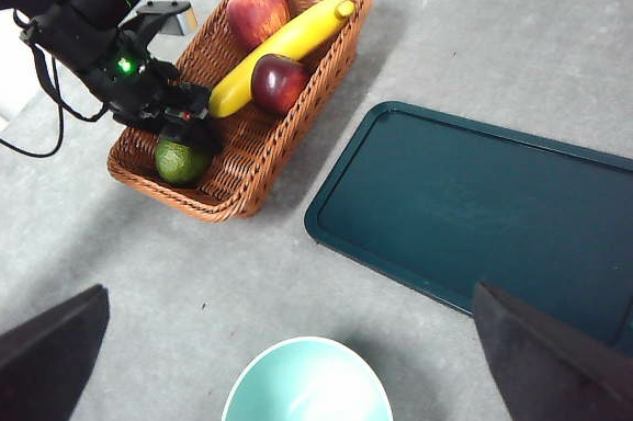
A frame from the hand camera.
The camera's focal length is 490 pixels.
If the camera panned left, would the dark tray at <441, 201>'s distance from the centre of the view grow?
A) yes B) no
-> A
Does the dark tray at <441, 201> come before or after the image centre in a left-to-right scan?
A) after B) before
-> A
